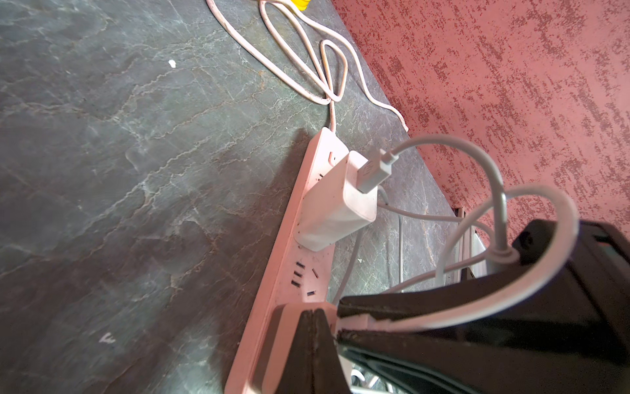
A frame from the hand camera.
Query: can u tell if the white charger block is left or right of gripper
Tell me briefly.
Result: Hmm, right.
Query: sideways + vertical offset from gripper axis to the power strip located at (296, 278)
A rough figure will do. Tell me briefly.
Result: Shift 1 centimetre left and 3 centimetres down.
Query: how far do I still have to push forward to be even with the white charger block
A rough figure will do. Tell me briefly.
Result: About 5 centimetres, forward only.
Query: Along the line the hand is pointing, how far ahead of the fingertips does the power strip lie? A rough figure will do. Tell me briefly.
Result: 5 centimetres forward.
